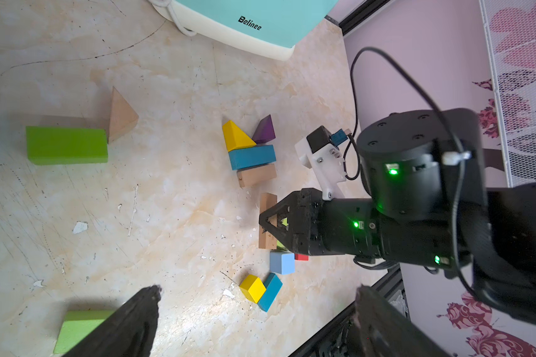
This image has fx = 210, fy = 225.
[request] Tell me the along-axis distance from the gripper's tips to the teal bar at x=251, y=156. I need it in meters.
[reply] 0.274 m or so.
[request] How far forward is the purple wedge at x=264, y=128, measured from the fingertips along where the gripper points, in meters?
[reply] The purple wedge at x=264, y=128: 0.304 m.
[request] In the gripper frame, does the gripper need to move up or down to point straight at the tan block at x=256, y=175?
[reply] Move the gripper down.
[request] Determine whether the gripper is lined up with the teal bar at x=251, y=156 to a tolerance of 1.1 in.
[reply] No
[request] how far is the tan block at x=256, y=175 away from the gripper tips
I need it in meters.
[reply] 0.270 m in a straight line.
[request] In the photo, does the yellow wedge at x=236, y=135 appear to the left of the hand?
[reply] Yes
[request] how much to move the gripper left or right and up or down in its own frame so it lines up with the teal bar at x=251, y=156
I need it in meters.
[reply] The gripper should go 0.002 m left and 0.038 m down.
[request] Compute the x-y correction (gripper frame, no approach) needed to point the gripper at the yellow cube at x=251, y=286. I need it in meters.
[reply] It's 0.002 m left and 0.182 m down.
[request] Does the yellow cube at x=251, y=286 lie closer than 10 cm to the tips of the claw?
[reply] No
